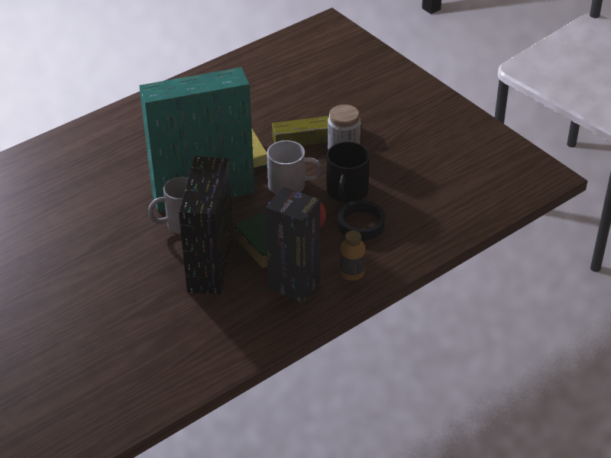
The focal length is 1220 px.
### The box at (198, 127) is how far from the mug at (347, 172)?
Approximately 0.31m.

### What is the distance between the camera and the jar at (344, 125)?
2.54m from the camera.

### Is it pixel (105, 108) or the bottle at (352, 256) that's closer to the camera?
The bottle at (352, 256) is closest.

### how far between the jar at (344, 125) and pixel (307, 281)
0.42m

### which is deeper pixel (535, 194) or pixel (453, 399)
That's pixel (453, 399).

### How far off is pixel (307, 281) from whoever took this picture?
Looks like 2.27m.

